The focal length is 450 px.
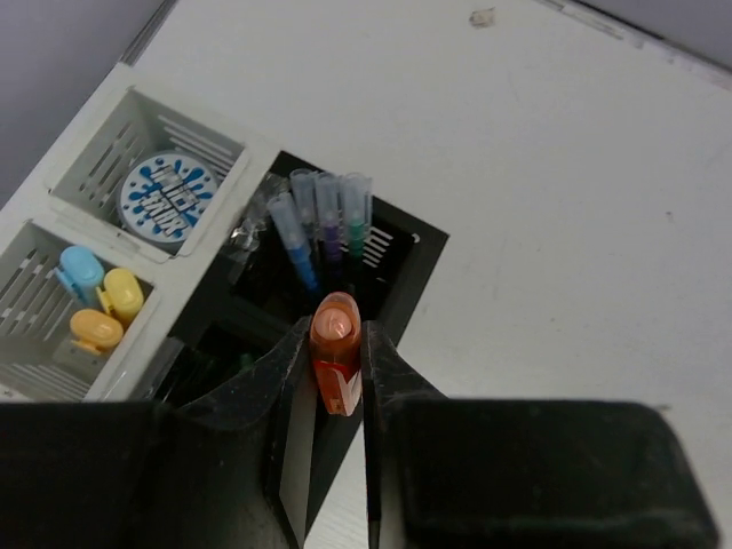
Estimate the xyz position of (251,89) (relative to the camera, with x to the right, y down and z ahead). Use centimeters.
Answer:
(-9.6, -17.1, 40.4)

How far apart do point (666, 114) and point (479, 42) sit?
20.3 cm

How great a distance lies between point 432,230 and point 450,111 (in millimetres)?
220

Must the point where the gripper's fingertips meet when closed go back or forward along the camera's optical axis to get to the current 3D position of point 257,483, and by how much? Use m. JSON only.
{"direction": "back", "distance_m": 0.090}

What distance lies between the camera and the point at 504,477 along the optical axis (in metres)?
0.031

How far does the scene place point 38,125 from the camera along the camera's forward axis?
0.387 metres

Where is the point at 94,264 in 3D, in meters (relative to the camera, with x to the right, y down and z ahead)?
(-0.129, -0.007, 0.218)

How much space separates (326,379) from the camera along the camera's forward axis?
12.3cm

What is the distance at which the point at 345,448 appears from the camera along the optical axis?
0.718ft

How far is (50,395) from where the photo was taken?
230 millimetres

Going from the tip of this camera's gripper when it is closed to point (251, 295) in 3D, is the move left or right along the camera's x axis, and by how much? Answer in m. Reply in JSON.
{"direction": "left", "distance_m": 0.054}

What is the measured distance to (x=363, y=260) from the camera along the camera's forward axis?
279 millimetres

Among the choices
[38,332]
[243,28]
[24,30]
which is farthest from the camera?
[243,28]

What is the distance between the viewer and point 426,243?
24.9cm

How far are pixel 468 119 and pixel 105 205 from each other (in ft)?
1.038

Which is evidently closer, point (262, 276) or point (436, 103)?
point (262, 276)

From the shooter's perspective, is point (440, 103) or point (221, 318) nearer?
point (221, 318)

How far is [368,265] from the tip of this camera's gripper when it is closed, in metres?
0.141

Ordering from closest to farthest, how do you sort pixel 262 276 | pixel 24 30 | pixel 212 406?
pixel 212 406
pixel 262 276
pixel 24 30

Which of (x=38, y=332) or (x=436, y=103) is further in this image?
(x=436, y=103)

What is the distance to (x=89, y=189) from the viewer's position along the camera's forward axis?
0.847ft

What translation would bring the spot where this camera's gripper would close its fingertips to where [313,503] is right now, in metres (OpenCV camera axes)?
(-0.015, 0.090, 0.062)

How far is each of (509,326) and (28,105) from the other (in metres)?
0.442

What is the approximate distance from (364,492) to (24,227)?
0.280 metres

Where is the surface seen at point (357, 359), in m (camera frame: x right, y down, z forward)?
(0.000, 0.022, 0.121)

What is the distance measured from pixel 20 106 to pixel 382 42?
1.048ft

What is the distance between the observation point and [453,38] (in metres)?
0.442
